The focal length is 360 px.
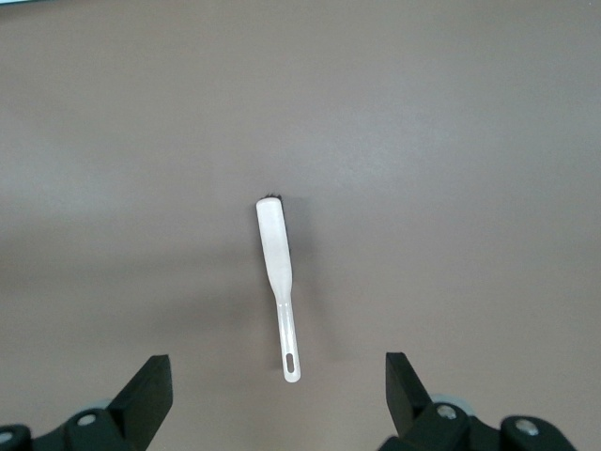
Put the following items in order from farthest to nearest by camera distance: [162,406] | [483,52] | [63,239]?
[63,239]
[483,52]
[162,406]

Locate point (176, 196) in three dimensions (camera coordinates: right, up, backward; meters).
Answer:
(-0.208, 0.049, -0.596)

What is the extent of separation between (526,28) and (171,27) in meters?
0.556

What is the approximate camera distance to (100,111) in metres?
0.586

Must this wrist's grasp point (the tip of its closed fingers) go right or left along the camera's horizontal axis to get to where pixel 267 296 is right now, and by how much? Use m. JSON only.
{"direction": "left", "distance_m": 0.049}

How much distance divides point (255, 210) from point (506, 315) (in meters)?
0.451

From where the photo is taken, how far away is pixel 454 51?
1.853 feet

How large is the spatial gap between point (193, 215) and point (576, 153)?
2.047ft

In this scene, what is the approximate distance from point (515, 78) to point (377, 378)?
535 millimetres

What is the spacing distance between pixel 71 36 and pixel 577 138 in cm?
82.3

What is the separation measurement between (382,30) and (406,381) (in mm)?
575

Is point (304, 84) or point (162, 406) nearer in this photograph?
point (162, 406)

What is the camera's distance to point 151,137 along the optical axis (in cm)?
58.8

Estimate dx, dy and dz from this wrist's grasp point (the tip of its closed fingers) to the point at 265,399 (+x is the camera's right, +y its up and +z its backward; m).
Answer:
(-0.054, -0.238, -0.459)

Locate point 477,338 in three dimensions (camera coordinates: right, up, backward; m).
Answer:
(0.293, -0.187, -0.606)

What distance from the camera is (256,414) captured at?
0.626 meters

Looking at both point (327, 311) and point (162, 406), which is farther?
point (327, 311)

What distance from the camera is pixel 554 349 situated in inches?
23.79

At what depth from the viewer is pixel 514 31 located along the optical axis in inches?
22.05

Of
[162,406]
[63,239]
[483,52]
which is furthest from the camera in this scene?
[63,239]

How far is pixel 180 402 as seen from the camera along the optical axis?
0.626m

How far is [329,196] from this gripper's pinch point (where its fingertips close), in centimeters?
44.3

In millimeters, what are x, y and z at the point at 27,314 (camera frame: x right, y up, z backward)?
(-473, -150, -618)

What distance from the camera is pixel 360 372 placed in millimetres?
615

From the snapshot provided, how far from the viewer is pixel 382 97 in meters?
0.574

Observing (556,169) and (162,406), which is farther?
(556,169)

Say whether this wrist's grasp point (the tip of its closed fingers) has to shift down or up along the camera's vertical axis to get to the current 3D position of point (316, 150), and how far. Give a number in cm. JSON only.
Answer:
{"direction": "up", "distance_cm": 18.2}
